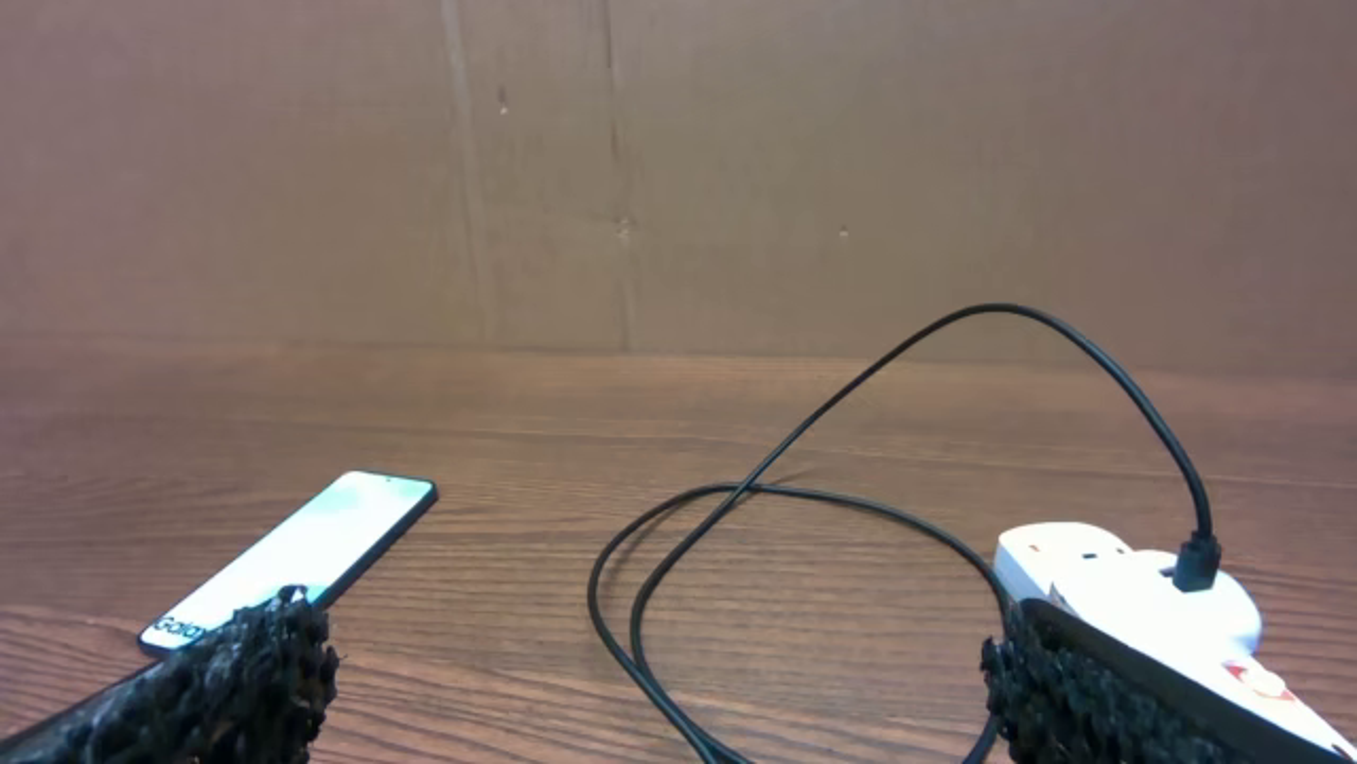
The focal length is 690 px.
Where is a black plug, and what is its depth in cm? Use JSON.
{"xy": [1199, 554], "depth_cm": 26.3}
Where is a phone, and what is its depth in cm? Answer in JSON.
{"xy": [346, 527], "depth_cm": 41.5}
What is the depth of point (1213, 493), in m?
0.418
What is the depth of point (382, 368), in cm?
65.7
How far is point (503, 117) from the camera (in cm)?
60.0
